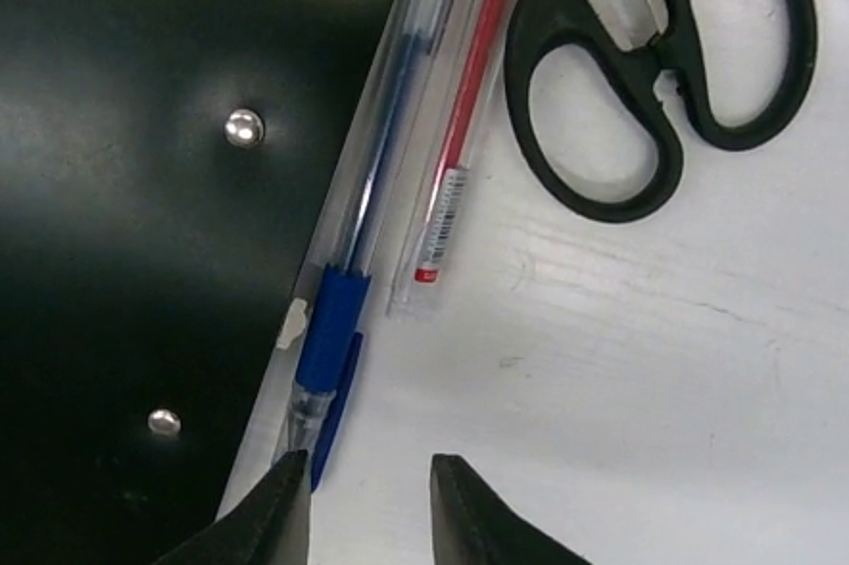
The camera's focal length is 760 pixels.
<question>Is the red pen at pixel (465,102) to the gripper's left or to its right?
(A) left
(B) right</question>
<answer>(B)</answer>
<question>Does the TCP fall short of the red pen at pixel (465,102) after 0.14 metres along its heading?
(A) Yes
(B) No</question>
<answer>(B)</answer>
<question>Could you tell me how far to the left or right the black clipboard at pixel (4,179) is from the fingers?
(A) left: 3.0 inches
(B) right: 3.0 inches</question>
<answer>(A)</answer>
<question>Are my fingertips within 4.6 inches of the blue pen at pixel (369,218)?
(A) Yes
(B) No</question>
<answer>(A)</answer>
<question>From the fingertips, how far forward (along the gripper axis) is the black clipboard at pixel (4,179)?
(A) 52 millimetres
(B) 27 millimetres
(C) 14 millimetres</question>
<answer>(A)</answer>
